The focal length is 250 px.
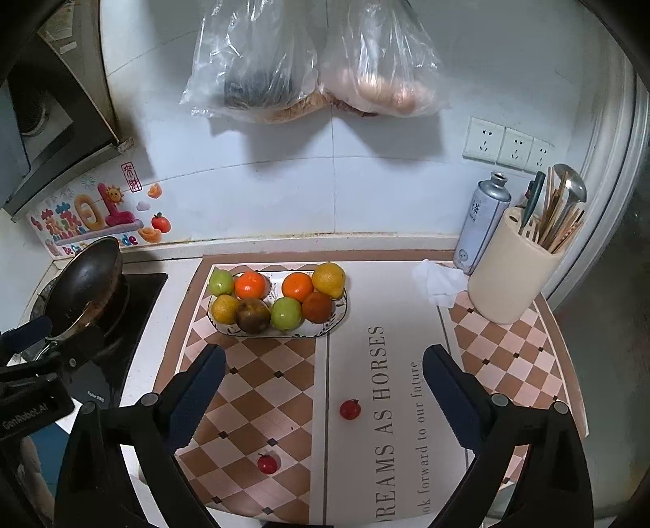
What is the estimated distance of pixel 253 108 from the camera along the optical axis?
279 millimetres

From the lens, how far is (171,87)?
0.297 meters

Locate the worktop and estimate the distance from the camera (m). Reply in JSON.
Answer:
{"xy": [406, 256], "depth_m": 0.577}

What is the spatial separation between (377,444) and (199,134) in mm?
621

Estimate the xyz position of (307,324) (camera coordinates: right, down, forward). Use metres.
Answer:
(-0.029, 0.088, 0.457)

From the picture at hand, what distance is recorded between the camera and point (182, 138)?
383mm

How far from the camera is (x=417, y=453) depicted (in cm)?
29.3

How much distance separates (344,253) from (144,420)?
0.557 meters

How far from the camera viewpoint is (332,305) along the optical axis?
0.480 meters

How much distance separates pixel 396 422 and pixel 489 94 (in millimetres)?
602

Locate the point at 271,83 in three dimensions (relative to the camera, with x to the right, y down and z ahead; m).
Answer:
(-0.067, -0.250, 0.250)

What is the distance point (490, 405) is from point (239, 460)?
385mm

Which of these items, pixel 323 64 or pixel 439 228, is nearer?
pixel 323 64

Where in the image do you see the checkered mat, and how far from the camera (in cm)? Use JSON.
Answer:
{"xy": [251, 390], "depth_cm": 38.1}

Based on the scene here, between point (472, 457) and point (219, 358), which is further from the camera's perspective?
point (472, 457)

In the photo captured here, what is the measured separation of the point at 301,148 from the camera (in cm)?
42.2

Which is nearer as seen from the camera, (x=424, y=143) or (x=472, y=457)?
(x=472, y=457)

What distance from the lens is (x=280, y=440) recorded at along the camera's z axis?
0.323 meters

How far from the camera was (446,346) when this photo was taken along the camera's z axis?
1.365ft
